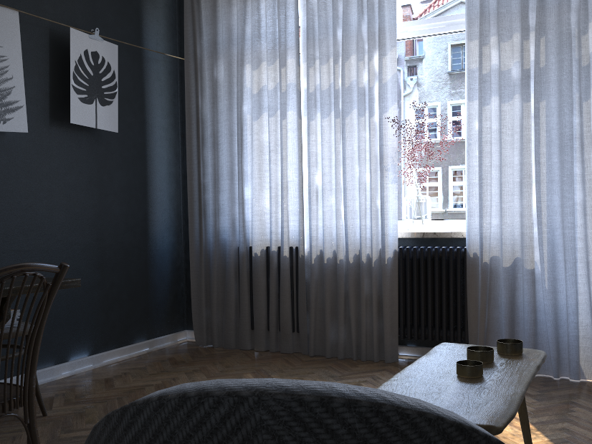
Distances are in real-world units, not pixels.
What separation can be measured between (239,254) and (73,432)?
194 centimetres

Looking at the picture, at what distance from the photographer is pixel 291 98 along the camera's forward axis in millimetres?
4385

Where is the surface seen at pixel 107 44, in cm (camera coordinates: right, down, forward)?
(-120, -113, 415)

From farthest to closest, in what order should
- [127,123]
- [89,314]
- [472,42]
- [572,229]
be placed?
[127,123] > [89,314] > [472,42] > [572,229]

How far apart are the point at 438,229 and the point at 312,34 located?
1541mm

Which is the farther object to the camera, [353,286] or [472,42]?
[353,286]

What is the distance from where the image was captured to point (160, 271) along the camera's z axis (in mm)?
4736

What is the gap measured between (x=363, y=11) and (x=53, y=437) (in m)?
3.02

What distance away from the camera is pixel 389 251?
4.01 metres

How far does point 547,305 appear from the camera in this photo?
3551 millimetres

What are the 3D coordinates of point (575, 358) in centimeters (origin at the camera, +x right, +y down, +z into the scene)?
(156, 76, 347)

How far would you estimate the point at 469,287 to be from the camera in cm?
382

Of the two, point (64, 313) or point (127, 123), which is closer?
point (64, 313)

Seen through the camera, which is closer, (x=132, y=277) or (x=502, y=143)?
(x=502, y=143)

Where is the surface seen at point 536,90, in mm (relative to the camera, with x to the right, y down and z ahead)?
(1364, -748, 3587)

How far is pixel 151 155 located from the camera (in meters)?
4.68

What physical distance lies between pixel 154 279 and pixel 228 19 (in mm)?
1932

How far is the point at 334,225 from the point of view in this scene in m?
4.22

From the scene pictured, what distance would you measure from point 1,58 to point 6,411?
87.7 inches

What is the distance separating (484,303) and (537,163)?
0.86 metres

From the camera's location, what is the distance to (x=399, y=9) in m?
4.40

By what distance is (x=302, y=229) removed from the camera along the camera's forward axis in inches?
169

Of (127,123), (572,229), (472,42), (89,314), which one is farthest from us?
(127,123)
